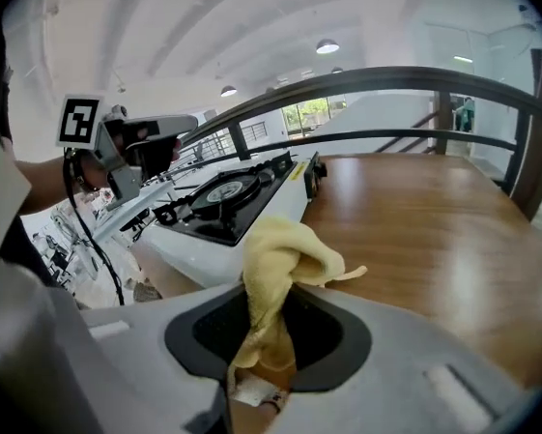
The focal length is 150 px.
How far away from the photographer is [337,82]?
1.185 ft

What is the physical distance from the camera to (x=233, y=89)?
3262 mm

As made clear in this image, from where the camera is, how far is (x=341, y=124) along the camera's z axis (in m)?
1.539

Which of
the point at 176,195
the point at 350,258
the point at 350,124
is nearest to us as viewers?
the point at 350,258

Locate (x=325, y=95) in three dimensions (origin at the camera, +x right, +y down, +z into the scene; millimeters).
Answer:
(198, -443, 416)

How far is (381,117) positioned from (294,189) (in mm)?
1982

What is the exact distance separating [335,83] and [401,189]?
430 mm

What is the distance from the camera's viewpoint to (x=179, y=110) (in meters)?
3.562

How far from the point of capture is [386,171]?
0.299m

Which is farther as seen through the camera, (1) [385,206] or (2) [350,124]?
(2) [350,124]

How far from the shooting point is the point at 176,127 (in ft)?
0.514

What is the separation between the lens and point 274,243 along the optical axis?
0.288 ft

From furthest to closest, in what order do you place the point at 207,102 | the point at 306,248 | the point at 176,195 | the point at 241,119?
the point at 207,102 > the point at 176,195 > the point at 241,119 > the point at 306,248

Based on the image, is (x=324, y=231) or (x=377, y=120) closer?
(x=324, y=231)

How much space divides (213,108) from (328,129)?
4.986 meters

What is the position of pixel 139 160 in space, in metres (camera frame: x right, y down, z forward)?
(-0.188, -0.078, 0.158)

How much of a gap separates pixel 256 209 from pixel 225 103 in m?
6.530

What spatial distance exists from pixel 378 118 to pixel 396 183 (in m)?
1.780

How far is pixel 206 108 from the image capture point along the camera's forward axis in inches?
166.34

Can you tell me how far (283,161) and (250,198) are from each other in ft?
0.385

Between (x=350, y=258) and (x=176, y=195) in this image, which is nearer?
(x=350, y=258)

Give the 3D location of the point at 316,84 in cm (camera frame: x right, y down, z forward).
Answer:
(16.3, -47.3, 39.6)

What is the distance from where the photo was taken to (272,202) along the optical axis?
0.607 ft
